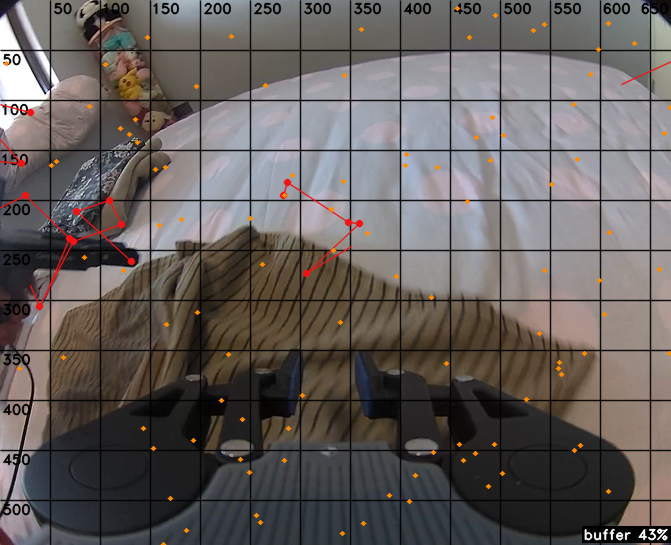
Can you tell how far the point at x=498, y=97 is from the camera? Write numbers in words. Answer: forty-two centimetres
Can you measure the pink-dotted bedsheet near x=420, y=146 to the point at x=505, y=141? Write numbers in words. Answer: twelve centimetres
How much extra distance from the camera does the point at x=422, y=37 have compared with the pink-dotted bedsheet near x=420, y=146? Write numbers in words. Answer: seventy-six centimetres
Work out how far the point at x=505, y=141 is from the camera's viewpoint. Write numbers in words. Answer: thirty-three centimetres
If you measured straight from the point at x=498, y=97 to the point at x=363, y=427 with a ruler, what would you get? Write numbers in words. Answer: fifty-four centimetres
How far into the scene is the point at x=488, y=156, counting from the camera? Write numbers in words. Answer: thirty-two centimetres
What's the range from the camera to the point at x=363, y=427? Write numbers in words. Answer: nineteen centimetres
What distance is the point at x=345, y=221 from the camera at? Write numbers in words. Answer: thirty-two centimetres
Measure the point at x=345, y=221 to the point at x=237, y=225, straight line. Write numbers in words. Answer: fourteen centimetres
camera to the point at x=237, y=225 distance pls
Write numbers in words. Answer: thirty-seven centimetres
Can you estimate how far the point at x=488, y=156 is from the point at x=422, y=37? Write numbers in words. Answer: one hundred thirty-four centimetres
